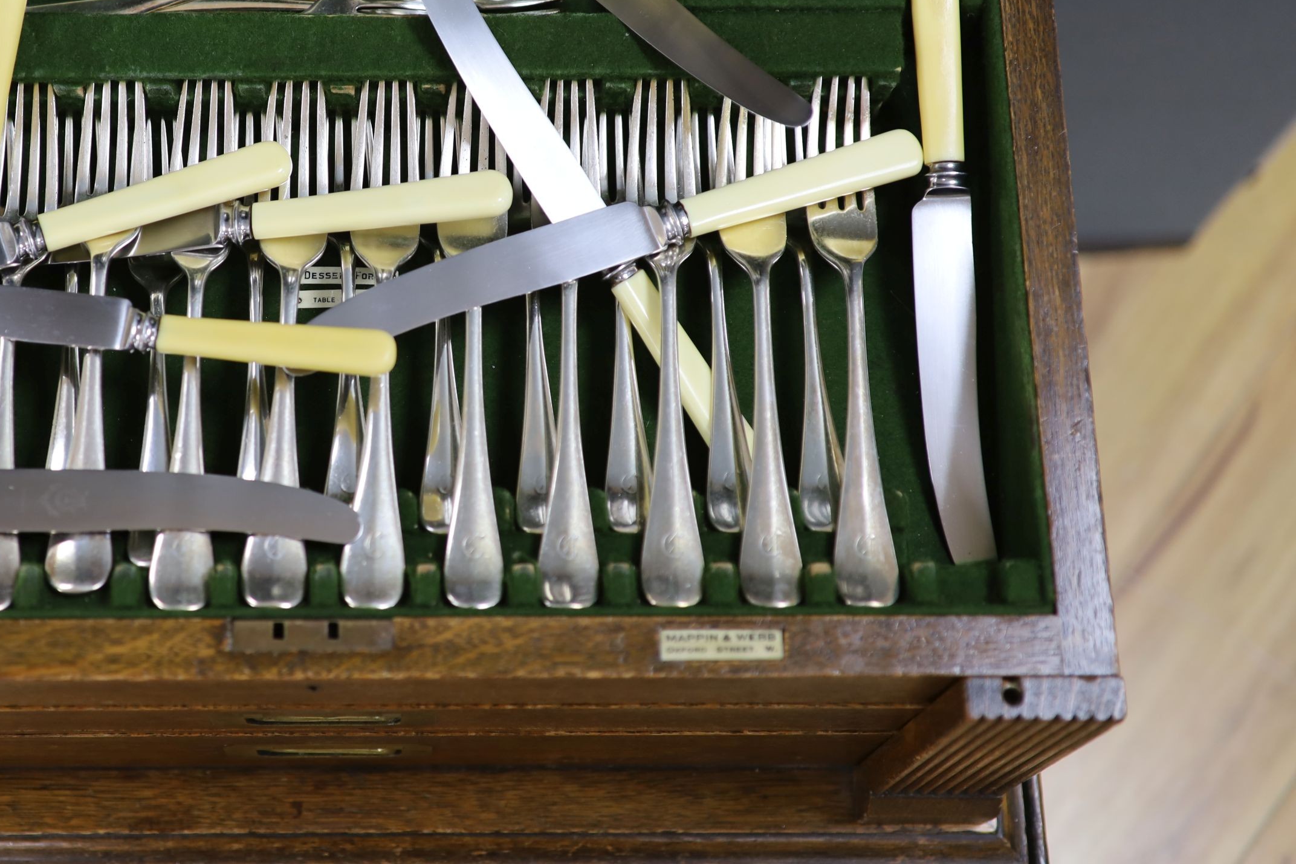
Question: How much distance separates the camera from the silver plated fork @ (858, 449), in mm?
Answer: 842

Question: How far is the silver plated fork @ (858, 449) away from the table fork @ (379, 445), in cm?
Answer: 16.7

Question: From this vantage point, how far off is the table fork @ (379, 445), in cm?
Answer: 84.4

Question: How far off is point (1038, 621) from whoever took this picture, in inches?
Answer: 31.4

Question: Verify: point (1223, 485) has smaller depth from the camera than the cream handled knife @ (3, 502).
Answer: no

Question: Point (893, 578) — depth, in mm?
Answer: 815

